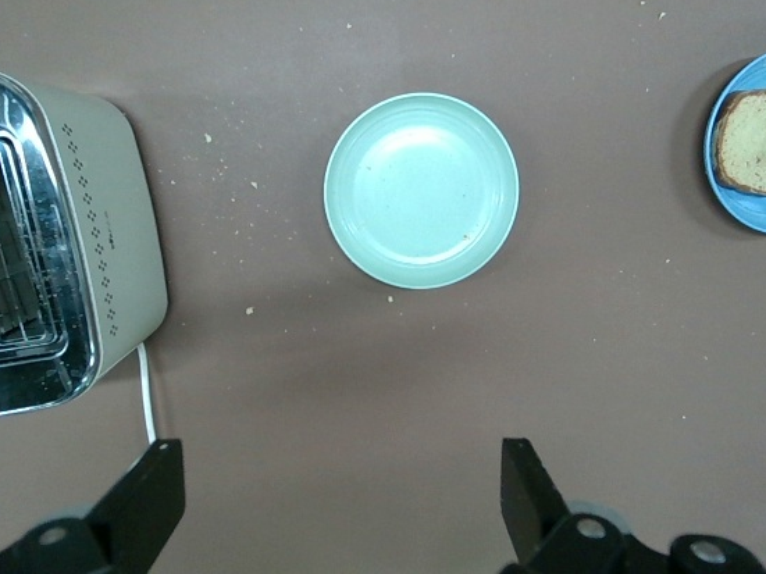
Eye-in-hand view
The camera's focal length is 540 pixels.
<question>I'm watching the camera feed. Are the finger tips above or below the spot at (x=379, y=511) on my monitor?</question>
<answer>Above.</answer>
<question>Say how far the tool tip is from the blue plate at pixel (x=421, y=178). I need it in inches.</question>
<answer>17 in.</answer>
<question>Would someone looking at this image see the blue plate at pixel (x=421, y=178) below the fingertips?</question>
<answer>No.</answer>
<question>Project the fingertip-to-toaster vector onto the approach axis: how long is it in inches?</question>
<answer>8 in.</answer>
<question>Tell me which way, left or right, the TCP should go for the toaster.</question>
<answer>Left.</answer>
